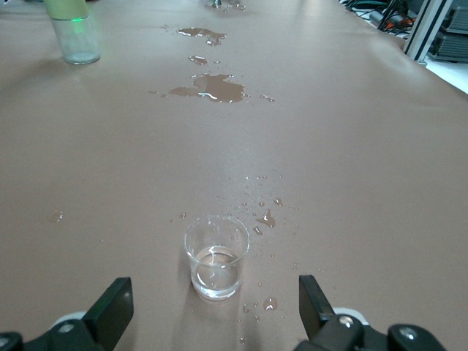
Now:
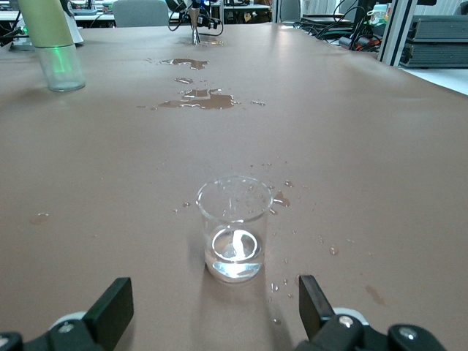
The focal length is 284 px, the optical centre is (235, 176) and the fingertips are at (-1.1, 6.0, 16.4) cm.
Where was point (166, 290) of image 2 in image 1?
[156, 300]
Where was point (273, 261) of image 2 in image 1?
[248, 283]
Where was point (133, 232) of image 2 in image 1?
[133, 239]
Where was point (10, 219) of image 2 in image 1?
[30, 214]
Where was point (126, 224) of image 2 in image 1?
[128, 230]
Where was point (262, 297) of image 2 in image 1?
[233, 316]
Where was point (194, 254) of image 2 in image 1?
[183, 268]
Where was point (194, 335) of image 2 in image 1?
[175, 344]
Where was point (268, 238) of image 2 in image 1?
[248, 260]
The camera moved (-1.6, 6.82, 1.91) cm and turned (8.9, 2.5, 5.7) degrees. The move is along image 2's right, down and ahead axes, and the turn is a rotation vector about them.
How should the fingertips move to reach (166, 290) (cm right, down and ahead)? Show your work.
In image 1: (156, 300)
Lens distortion: small
Corrected for the turn = (156, 300) rotated by (-8.9, -2.5, -5.7) degrees = (151, 368)
Parallax in y = 368 - 290 = 78 px
Pixels from centre = 368 - 176 = 192 px
Depth = (focal length * move down - pixels from centre * move ahead) / parallax = (284 * 6.82 - 192 * 1.91) / 78 = (1936.88 - 366.72) / 78 = 1570.16 / 78 = 20.1 cm
Right of the camera = (x - centre x) * depth / focal length = (166 - 235) * 20.1 / 284 = -4.9 cm
Down from the camera = (y - centre y) * depth / focal length = (290 - 176) * 20.1 / 284 = 8.1 cm
Offset = (right, down, depth) - fingertips = (-4.9, 8.1, 20.1) - (-1.1, 6.0, 16.4) = (-3.8, 2.1, 3.7) cm
Between the fingers? no
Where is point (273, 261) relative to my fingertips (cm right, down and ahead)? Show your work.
In image 1: (248, 283)
Lens distortion: small
Corrected for the turn = (248, 283) rotated by (-8.9, -2.5, -5.7) degrees = (250, 335)
Parallax in y = 335 - 261 = 74 px
Pixels from centre = 335 - 176 = 159 px
Depth = (focal length * move down - pixels from centre * move ahead) / parallax = (284 * 6.82 - 159 * 1.91) / 74 = (1936.88 - 303.69) / 74 = 1633.19 / 74 = 22.1 cm
Right of the camera = (x - centre x) * depth / focal length = (273 - 235) * 22.1 / 284 = 3.0 cm
Down from the camera = (y - centre y) * depth / focal length = (261 - 176) * 22.1 / 284 = 6.6 cm
Offset = (right, down, depth) - fingertips = (3.0, 6.6, 22.1) - (-1.1, 6.0, 16.4) = (4.1, 0.6, 5.7) cm
Between the fingers? no
